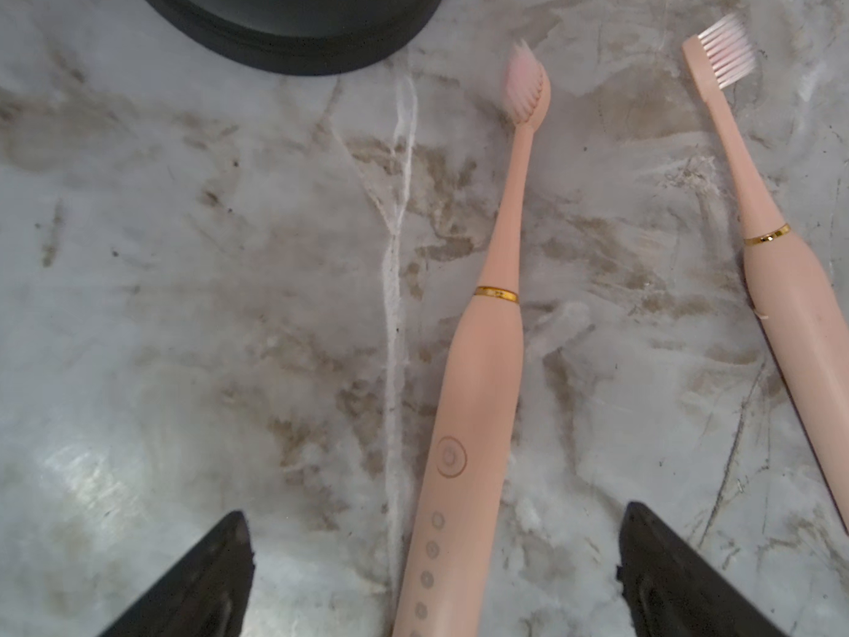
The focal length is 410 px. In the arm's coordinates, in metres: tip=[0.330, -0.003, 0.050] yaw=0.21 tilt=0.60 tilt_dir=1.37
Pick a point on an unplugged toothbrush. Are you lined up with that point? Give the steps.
Unplugged toothbrush: pixel (446, 571)
Where the gripper would land if lowered vertically: (396, 470)
Error right in the picture ≈ 0.010 m
Error up in the picture ≈ -0.021 m
Picture right, in the arm's axes = (cos(yaw), sin(yaw)) = (cos(0.21), sin(0.21)) = (0.978, 0.208)
Picture up, in the arm's axes = (-sin(yaw), cos(yaw)) = (-0.208, 0.978)
Move = error right × picture right + error up × picture up = 0.010 × (0.978, 0.208) + (-0.021) × (-0.208, 0.978) = (0.014, -0.018) m
New position = tip + move = (0.330, -0.003) + (0.014, -0.018) = (0.344, -0.021) m
Length of the move = √(0.014² + (-0.018)²) = 0.023 m
Lined up (within 0.02 m)? 0.023 ≥ 0.02, so no
